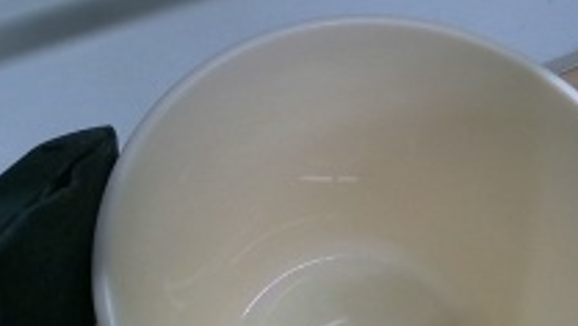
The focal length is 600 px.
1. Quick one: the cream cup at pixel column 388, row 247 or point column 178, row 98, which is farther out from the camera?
cream cup at pixel column 388, row 247
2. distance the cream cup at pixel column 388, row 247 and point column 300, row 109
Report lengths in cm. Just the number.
4.4
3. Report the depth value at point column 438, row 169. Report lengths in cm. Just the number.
11.7
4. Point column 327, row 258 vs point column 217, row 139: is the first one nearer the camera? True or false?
False.
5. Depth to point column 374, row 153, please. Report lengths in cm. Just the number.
11.8
